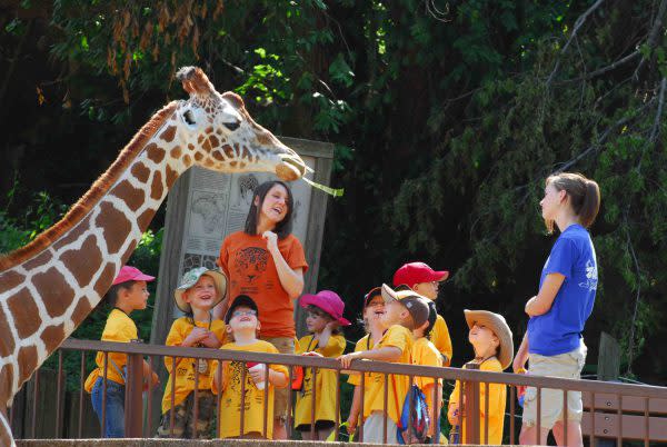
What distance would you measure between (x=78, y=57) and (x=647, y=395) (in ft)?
34.8

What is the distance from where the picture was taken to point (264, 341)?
46.1 feet

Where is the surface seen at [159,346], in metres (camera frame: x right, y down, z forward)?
(-0.98, 0.69, 13.15)

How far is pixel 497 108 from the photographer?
2141 centimetres

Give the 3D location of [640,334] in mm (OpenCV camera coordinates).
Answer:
(2598, 935, 19716)

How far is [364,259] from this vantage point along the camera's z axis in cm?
2445

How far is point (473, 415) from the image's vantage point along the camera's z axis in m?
13.1

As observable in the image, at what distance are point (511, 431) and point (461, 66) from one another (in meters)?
9.17

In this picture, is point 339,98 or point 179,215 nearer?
point 179,215

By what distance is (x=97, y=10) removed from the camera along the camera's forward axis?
68.8ft

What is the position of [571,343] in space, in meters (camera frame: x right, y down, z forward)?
(1.32, 0.66, 12.92)

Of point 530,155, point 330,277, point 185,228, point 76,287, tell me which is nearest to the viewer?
point 76,287

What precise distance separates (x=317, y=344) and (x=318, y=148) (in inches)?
80.6

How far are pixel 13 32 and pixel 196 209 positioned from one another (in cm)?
1121

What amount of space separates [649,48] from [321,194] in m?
3.80

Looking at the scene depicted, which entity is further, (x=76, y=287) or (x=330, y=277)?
(x=330, y=277)

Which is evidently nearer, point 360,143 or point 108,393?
point 108,393

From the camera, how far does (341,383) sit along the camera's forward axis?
21410mm

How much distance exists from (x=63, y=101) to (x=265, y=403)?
12.2 metres

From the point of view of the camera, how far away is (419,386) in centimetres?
1440

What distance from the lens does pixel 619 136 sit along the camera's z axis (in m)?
19.6

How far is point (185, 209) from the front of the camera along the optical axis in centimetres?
1708

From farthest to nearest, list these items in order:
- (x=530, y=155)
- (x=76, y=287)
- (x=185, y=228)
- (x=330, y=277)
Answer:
1. (x=330, y=277)
2. (x=530, y=155)
3. (x=185, y=228)
4. (x=76, y=287)
